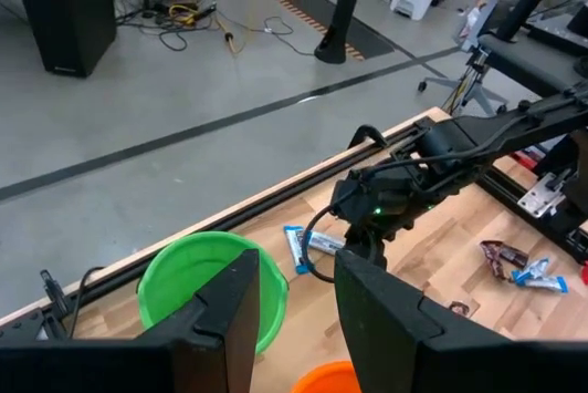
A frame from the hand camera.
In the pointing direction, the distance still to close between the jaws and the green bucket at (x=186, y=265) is 12.4 in.
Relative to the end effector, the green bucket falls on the left.
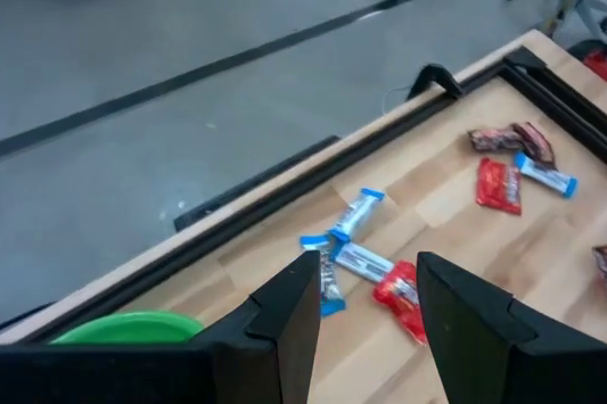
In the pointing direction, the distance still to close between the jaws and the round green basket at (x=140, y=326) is 4.7 in.
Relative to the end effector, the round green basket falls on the left.
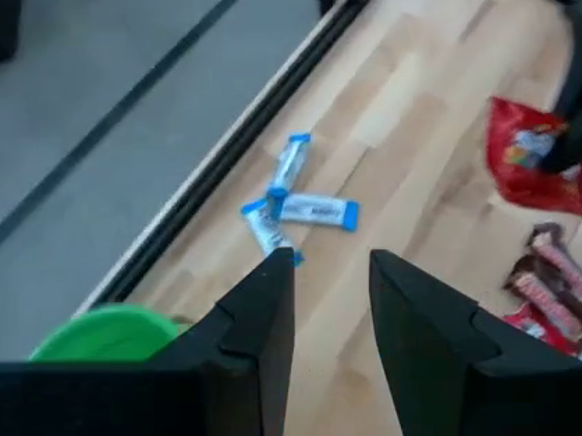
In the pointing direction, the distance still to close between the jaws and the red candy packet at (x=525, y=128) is 5.0 in.
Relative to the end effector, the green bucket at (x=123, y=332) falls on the left.
